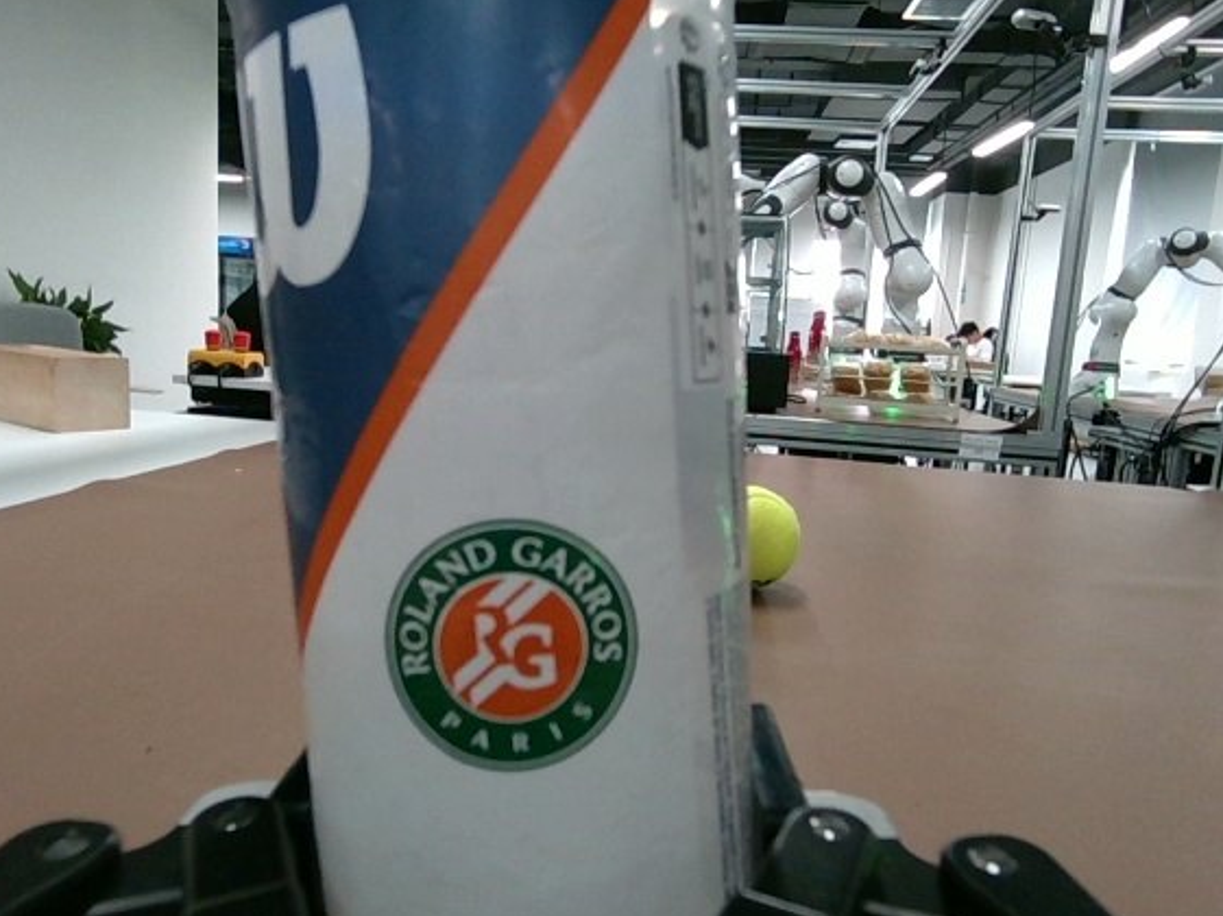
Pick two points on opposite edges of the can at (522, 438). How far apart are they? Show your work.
Real span ≈ 5.6 cm
Opposite edges: (283, 443), (742, 435)
Span in the image = √((742 − 283)² + (443 − 435)²) = 459 px
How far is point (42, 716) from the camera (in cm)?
32.4
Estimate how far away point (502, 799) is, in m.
0.098
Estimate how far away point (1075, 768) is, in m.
0.333
